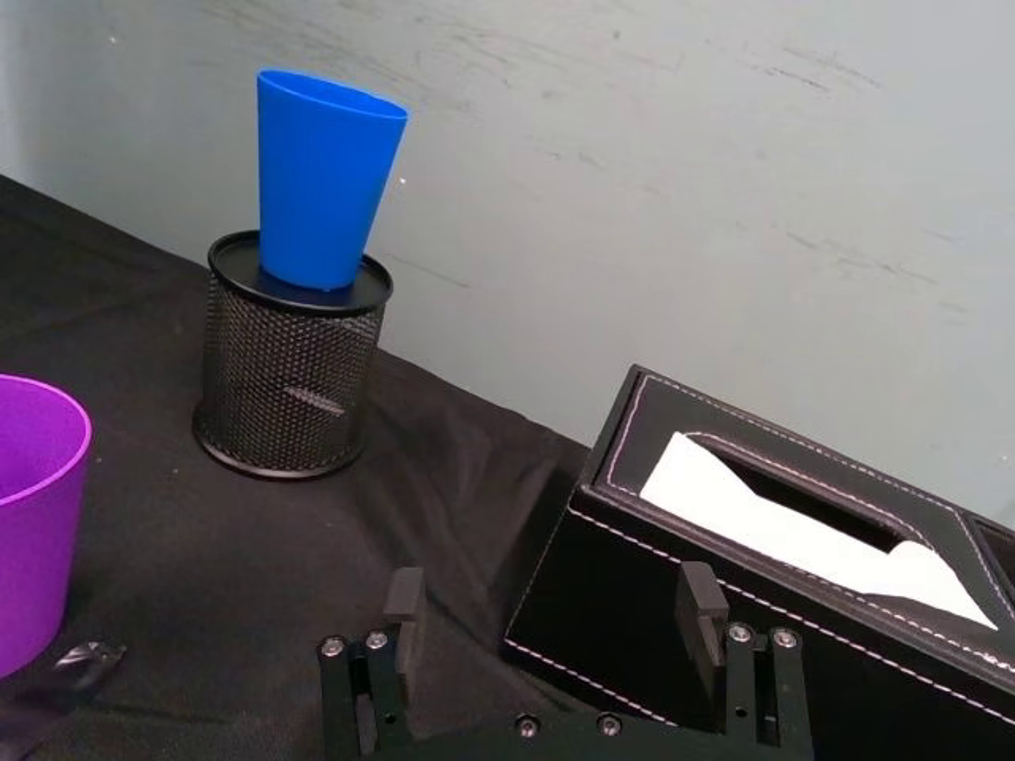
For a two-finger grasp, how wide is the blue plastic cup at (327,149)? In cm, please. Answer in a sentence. It measures about 5.1 centimeters.
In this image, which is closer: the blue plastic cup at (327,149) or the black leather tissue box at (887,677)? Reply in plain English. The black leather tissue box, by the look of it.
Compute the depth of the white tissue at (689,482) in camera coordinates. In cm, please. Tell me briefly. 23.5 centimeters.
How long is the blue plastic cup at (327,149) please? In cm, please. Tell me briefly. 9.4 centimeters, roughly.
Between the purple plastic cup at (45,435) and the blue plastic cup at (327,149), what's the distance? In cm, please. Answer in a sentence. I get 14.2 centimeters.
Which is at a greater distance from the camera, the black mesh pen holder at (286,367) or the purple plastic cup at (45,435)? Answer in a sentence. The black mesh pen holder is the more distant one.
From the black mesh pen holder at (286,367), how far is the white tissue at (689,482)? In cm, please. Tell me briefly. Just about 17.7 centimeters.
